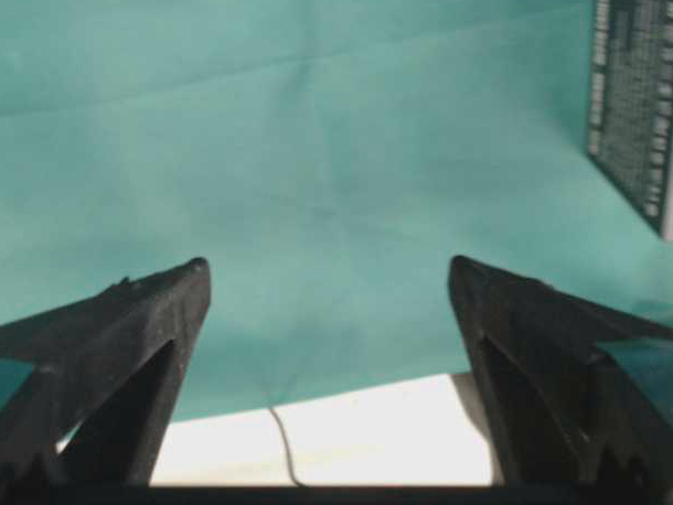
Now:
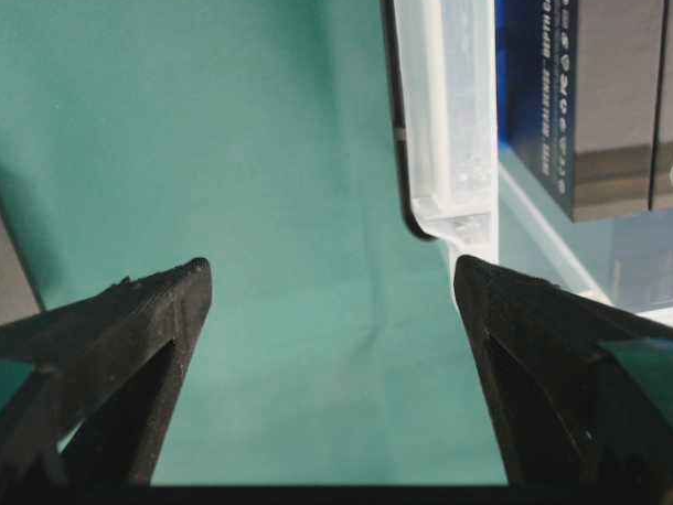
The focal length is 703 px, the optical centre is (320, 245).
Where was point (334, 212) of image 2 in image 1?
out of view
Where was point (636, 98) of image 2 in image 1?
out of view
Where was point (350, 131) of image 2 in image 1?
out of view
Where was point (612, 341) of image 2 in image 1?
on the gripper
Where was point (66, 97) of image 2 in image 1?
out of view
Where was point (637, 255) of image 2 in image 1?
out of view
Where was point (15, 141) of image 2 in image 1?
out of view
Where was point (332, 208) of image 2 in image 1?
out of view
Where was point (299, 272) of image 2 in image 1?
out of view
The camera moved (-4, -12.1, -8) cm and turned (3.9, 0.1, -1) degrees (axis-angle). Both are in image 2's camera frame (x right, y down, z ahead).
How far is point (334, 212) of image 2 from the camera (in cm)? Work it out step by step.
Match in image 1: out of view, so can't triangulate
Estimated depth: about 39.7 cm
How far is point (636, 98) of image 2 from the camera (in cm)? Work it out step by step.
Match in image 1: out of view, so can't triangulate
Estimated depth: about 25.8 cm
